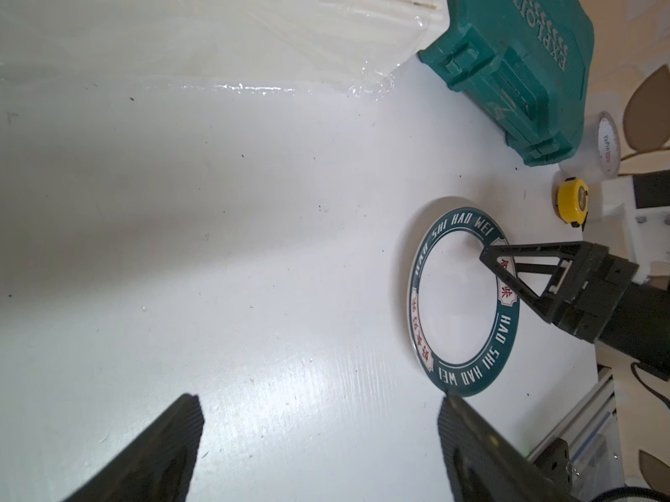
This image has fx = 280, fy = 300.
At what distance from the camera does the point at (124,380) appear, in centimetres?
~15.5 centimetres
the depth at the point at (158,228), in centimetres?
~16.6 centimetres
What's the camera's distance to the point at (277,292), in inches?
~8.0 inches
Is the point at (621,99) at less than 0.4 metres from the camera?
No
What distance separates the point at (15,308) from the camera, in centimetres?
~13.2 centimetres
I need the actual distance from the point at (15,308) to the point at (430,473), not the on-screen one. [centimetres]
~34.5 centimetres
